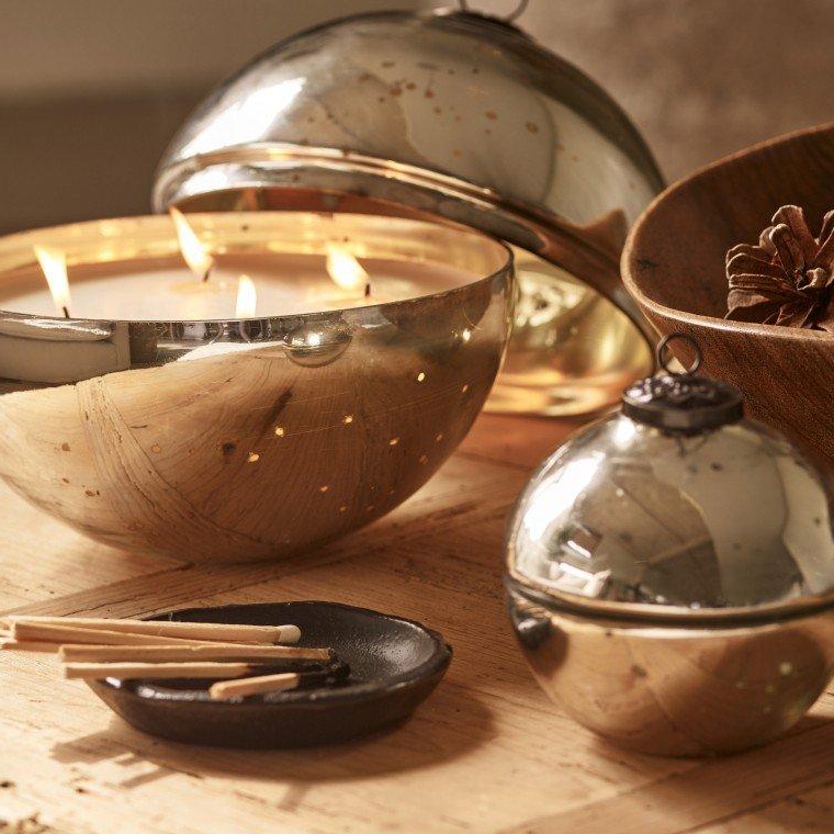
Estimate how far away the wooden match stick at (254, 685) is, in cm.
119.0
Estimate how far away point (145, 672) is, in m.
1.196
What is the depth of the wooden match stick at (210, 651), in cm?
120.3
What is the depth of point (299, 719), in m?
1.189
